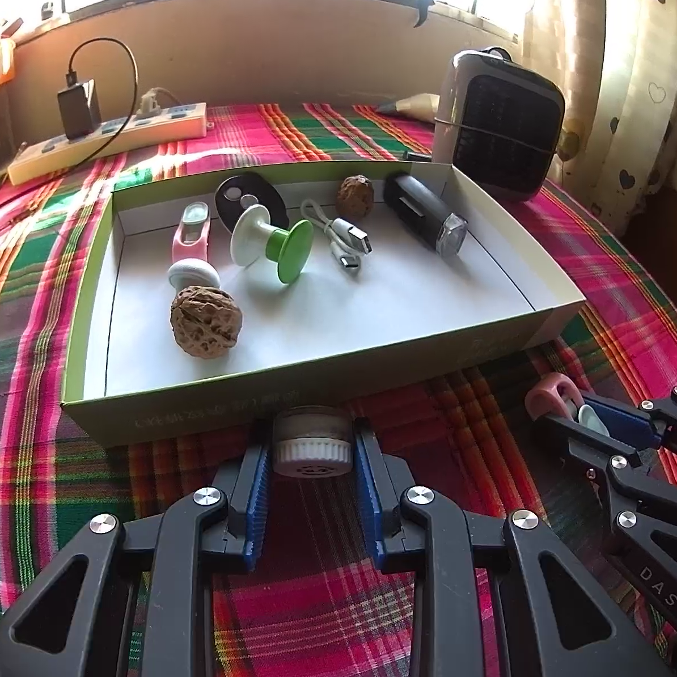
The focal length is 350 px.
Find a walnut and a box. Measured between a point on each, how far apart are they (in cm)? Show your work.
Walnut: pixel (204, 316), depth ≈ 12.4 cm
Box: pixel (331, 337), depth ≈ 15.8 cm
Difference across the image ≈ 4.9 cm
Depth difference = 15.8 − 12.4 = 3.4 cm
Straight-line distance = √(difference across the image² + depth difference²) = √(4.9² + 3.4²) = 6.0 cm
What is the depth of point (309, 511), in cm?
11.2
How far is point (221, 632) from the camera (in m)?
0.082
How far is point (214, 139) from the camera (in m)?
0.312
